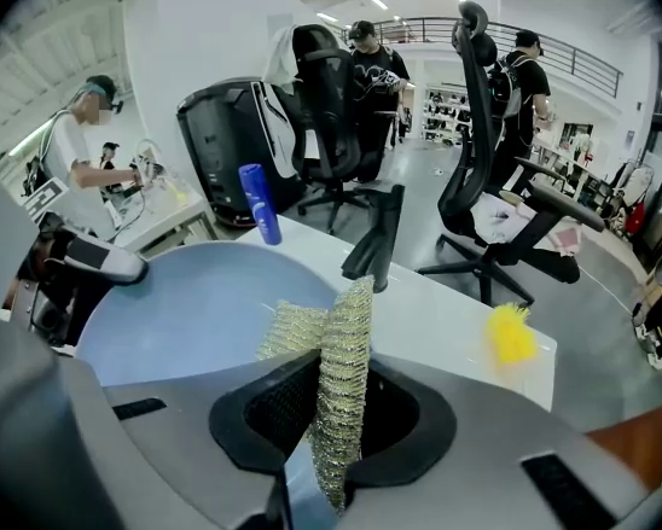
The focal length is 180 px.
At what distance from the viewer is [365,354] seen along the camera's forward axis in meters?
0.084

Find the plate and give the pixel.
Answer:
[183,312]

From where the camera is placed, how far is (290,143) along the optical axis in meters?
1.307

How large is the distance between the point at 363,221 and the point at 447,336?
118.2 cm

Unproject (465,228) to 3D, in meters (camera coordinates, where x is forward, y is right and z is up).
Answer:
(0.550, 0.477, 0.129)

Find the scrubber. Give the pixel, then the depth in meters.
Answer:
(343, 355), 0.084 meters

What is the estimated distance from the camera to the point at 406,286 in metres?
0.299

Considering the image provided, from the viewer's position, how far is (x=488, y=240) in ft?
1.390

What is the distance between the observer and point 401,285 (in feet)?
0.991

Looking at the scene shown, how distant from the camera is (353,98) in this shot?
26.02 inches

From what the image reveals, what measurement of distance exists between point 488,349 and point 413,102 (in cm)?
557.0

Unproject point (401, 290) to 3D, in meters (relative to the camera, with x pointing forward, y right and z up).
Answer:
(0.297, 0.121, -0.044)

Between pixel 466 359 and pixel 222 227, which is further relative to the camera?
pixel 222 227

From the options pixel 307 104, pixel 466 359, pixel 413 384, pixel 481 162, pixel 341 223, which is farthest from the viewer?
pixel 341 223

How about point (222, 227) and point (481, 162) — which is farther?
point (222, 227)

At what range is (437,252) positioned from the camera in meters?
1.066

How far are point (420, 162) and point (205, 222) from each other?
2.893 metres

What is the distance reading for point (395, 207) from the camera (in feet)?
0.658

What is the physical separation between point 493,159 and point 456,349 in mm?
561
